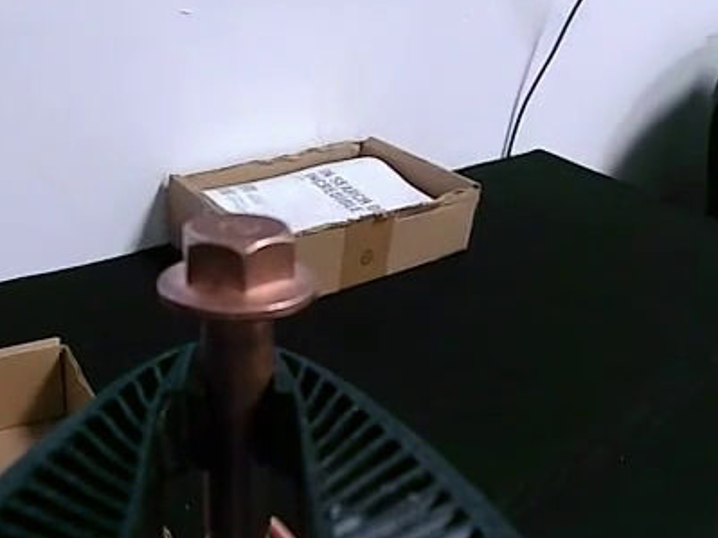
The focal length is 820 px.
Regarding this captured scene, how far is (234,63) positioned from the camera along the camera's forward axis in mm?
543

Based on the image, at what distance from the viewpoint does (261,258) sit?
11.0 cm

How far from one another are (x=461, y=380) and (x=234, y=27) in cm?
26.9

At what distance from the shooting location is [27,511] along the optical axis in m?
0.09

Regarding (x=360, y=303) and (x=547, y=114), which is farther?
(x=547, y=114)

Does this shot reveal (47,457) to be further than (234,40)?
No

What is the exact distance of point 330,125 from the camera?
24.81 inches

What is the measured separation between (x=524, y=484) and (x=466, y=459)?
1.12 inches

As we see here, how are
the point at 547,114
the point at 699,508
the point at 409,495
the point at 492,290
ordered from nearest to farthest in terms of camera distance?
the point at 409,495
the point at 699,508
the point at 492,290
the point at 547,114

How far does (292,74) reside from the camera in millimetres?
581

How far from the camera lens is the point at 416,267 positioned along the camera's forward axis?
0.58m

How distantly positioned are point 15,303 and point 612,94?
25.38 inches

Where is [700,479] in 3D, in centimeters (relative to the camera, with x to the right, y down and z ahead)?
(16.9, 10.4, 42.9)

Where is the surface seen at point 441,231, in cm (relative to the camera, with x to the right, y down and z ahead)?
(5.9, -2.7, 58.6)

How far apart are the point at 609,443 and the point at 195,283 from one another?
0.37 metres

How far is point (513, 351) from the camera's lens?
50.1cm

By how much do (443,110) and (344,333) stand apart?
293mm

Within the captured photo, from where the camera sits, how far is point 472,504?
0.302 feet

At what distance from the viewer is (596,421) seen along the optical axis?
1.493 ft

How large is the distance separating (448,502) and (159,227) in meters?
0.49

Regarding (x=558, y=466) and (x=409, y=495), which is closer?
(x=409, y=495)

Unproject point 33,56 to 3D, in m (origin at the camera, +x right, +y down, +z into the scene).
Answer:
(-0.184, -0.120, 0.446)

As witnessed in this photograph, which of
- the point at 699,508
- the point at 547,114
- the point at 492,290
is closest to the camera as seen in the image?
the point at 699,508
